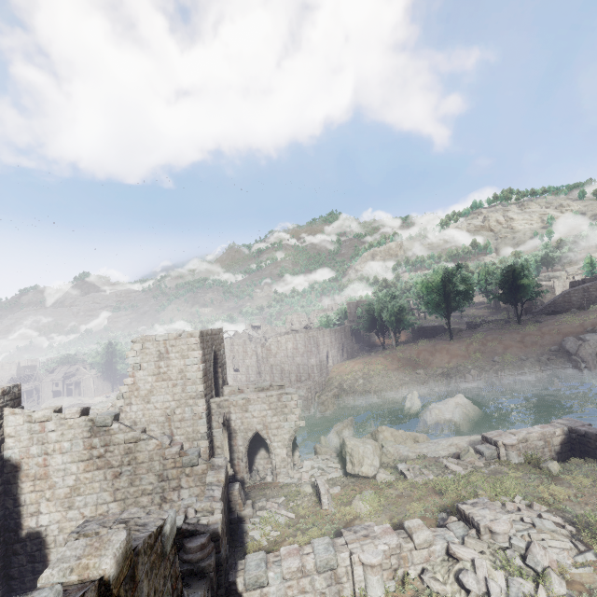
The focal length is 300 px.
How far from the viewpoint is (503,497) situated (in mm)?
12609

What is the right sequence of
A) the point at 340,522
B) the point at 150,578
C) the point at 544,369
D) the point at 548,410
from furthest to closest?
1. the point at 544,369
2. the point at 548,410
3. the point at 340,522
4. the point at 150,578

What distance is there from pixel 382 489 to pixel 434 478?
2.61 m

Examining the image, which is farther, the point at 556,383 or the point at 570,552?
the point at 556,383

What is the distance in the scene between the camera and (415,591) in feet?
31.2

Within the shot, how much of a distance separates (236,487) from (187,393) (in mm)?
6496

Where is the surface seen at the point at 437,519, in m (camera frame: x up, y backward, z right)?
(-9.20, -12.45, 5.78)

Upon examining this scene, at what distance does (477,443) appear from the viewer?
1869 cm

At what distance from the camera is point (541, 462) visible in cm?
1614

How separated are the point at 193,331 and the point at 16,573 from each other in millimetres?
12380

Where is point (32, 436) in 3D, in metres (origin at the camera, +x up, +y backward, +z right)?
(-5.98, -12.98, -11.58)

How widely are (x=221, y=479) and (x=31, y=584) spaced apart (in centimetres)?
890

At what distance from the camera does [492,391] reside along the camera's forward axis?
117 ft

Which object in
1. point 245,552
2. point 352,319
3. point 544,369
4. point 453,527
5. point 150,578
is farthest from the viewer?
point 352,319

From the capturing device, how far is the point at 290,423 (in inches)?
761

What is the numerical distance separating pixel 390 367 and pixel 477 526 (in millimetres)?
36829

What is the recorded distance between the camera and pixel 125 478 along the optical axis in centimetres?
1331

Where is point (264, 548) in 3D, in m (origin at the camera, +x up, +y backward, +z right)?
(-10.53, -12.59, -1.44)

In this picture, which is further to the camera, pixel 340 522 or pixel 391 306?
pixel 391 306

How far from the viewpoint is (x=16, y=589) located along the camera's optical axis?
1237 cm

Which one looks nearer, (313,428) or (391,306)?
(313,428)

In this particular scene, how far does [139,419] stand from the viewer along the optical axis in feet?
60.1

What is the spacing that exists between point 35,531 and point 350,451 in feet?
48.3
